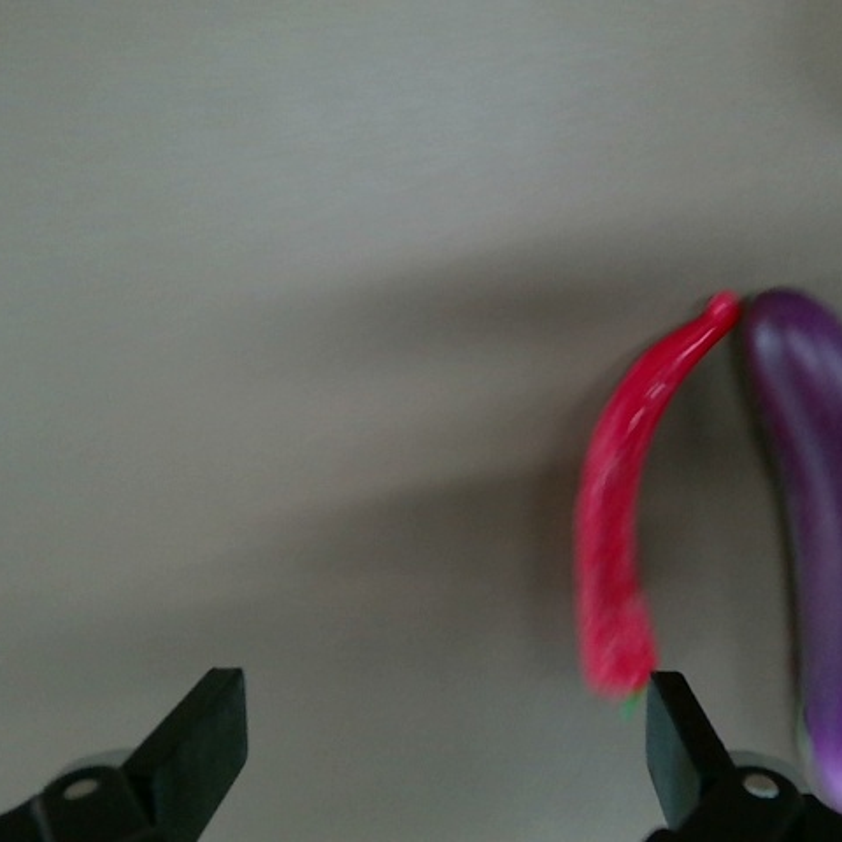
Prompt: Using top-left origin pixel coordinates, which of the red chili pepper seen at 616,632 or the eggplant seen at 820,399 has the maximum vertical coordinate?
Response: the red chili pepper

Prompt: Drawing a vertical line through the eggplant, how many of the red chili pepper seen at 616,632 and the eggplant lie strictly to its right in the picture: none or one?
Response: none

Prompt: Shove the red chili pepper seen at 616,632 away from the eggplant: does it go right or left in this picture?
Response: left

